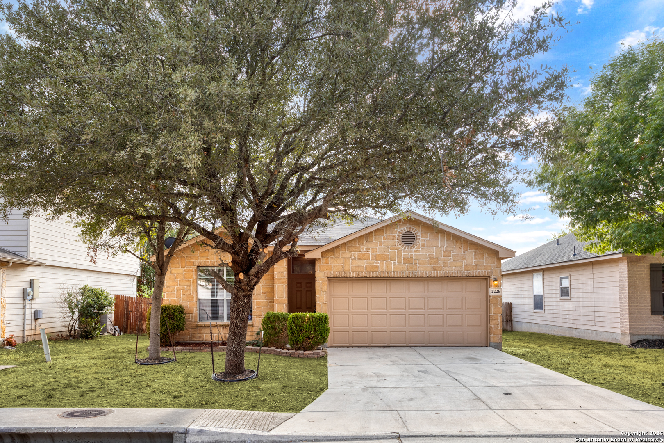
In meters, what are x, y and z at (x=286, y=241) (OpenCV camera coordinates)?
(-0.93, 0.41, 9.50)

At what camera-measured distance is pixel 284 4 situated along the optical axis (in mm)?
7539

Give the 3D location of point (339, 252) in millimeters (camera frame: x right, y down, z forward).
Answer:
(224, 966, 14461)

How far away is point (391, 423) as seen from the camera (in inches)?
258

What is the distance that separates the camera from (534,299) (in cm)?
2172

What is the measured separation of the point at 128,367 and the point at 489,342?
34.0 feet

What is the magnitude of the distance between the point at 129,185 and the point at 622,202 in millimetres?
14109

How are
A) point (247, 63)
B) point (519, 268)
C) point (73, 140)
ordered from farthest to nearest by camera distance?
point (519, 268) → point (247, 63) → point (73, 140)

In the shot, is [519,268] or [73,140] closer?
[73,140]

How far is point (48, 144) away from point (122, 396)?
437 cm

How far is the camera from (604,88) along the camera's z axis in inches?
614

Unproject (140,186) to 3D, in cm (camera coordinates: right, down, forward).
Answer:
(-316, -57, 765)

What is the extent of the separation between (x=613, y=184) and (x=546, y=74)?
822 centimetres

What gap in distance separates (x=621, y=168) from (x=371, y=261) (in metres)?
8.05

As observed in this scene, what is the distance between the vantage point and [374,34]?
24.0 ft

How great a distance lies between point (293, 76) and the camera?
8.59 metres

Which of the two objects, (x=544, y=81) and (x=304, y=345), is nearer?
(x=544, y=81)

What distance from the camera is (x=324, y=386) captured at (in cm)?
902

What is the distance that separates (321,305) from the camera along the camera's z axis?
1427 centimetres

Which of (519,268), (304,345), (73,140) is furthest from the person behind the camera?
(519,268)

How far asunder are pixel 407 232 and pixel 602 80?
8607mm

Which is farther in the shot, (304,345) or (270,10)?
(304,345)

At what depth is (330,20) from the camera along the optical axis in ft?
25.1
